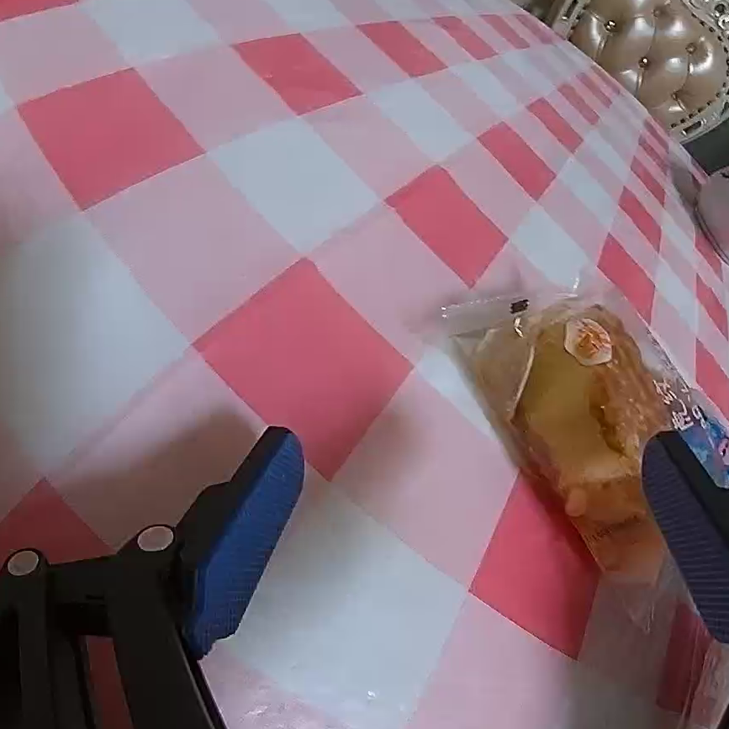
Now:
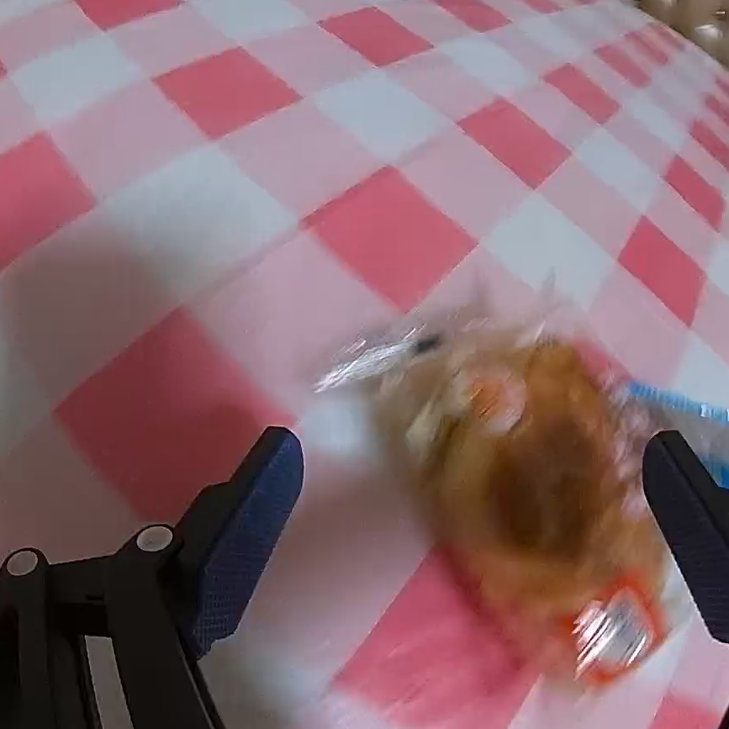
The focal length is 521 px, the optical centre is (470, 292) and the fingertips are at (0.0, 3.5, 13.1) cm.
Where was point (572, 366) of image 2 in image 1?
[619, 329]
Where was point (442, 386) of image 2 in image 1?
[536, 337]
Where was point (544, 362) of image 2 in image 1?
[605, 325]
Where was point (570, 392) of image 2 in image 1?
[624, 347]
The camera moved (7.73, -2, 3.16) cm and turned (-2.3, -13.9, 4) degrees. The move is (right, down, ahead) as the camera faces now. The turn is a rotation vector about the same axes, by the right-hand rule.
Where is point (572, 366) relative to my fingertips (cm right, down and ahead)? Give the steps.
Match in image 1: (619, 329)
Lens distortion: small
Without the rotation = (619, 329) rotated by (2.3, 13.9, -4) degrees = (770, 294)
Parallax in x = 770 - 572 = 198 px
Pixels from centre = 770 - 470 = 300 px
Depth = (focal length * move right - pixels from centre * move ahead) / parallax = (521 * 7.73 - 300 * 3.16) / 198 = (4027.33 - 948) / 198 = 3079.33 / 198 = 15.6 cm
Right of the camera = (x - centre x) * depth / focal length = (572 - 470) * 15.6 / 521 = 3.1 cm
Down from the camera = (y - centre y) * depth / focal length = (366 - 292) * 15.6 / 521 = 2.2 cm
Offset = (right, down, depth) - fingertips = (3.1, 2.2, 15.6) - (0.0, 3.5, 13.1) = (3.1, -1.3, 2.5) cm
If I closed now, would that point be between the fingertips? no
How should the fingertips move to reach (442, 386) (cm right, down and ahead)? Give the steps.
Match in image 1: (536, 337)
Lens distortion: small
Without the rotation = (536, 337) rotated by (2.3, 13.9, -4) degrees = (673, 308)
Parallax in x = 673 - 442 = 231 px
Pixels from centre = 673 - 470 = 203 px
Depth = (focal length * move right - pixels from centre * move ahead) / parallax = (521 * 7.73 - 203 * 3.16) / 231 = (4027.33 - 641.48) / 231 = 3385.85 / 231 = 14.7 cm
Right of the camera = (x - centre x) * depth / focal length = (442 - 470) * 14.7 / 521 = -0.8 cm
Down from the camera = (y - centre y) * depth / focal length = (386 - 292) * 14.7 / 521 = 2.7 cm
Offset = (right, down, depth) - fingertips = (-0.8, 2.7, 14.7) - (0.0, 3.5, 13.1) = (-0.8, -0.8, 1.6) cm
If I closed now, would that point be between the fingertips? no
